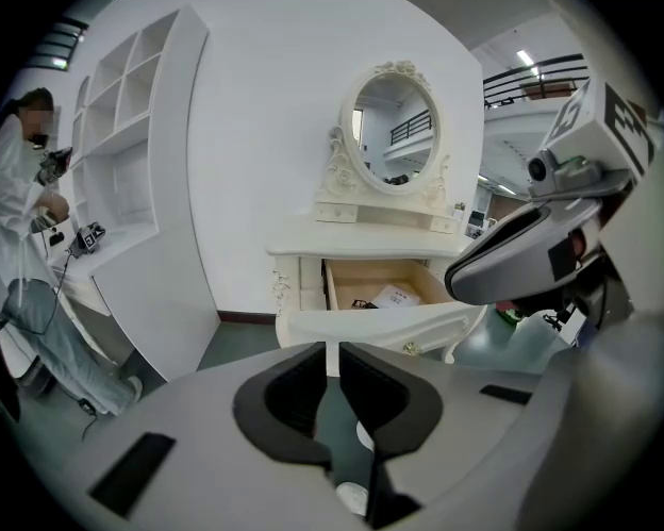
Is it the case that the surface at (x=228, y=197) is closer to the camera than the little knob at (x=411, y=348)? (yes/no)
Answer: no
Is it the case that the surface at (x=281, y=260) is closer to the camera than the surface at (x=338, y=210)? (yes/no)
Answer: yes
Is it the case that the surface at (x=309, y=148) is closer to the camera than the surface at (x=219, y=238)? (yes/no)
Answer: yes
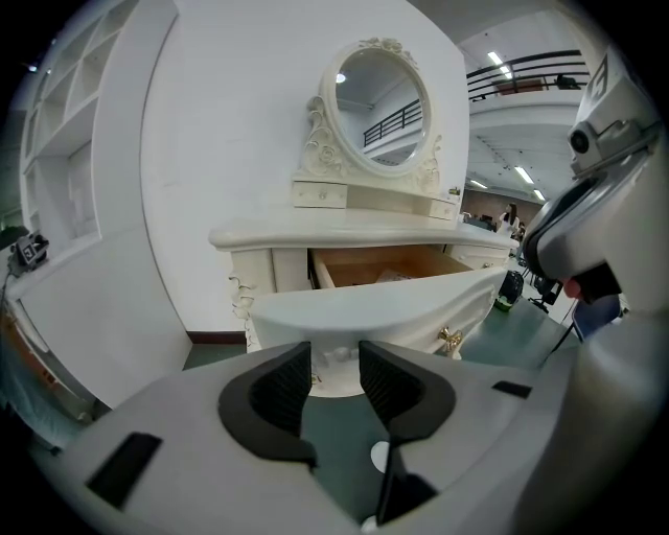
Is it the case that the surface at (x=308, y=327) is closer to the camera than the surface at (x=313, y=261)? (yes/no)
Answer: yes
